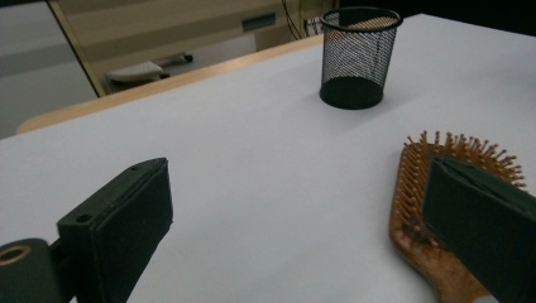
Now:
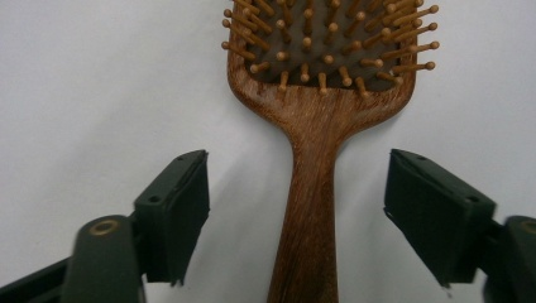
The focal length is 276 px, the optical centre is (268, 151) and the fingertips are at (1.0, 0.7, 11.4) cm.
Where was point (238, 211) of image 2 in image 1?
out of view
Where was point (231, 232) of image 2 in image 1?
out of view
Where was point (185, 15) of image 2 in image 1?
[357, 194]
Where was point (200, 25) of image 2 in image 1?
[364, 202]
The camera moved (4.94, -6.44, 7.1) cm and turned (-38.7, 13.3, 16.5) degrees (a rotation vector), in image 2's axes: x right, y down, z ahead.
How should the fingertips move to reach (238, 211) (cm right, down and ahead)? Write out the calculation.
Match in image 1: out of view, so can't triangulate
Depth ~ 12.3 cm
Right of the camera = (x - centre x) * depth / focal length = (238 - 268) * 12.3 / 276 = -1.3 cm
Down from the camera = (y - centre y) * depth / focal length = (211 - 151) * 12.3 / 276 = 2.7 cm
Offset = (right, down, depth) - fingertips = (-1.3, 2.7, 12.3) - (1.0, 0.7, 11.4) = (-2.3, 2.0, 0.9) cm
Between the fingers? no
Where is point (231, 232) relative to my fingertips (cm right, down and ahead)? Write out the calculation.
Match in image 1: out of view, so can't triangulate
Depth ~ 12.2 cm
Right of the camera = (x - centre x) * depth / focal length = (231 - 268) * 12.2 / 276 = -1.6 cm
Down from the camera = (y - centre y) * depth / focal length = (232 - 151) * 12.2 / 276 = 3.6 cm
Offset = (right, down, depth) - fingertips = (-1.6, 3.6, 12.2) - (1.0, 0.7, 11.4) = (-2.6, 2.9, 0.8) cm
Between the fingers? no
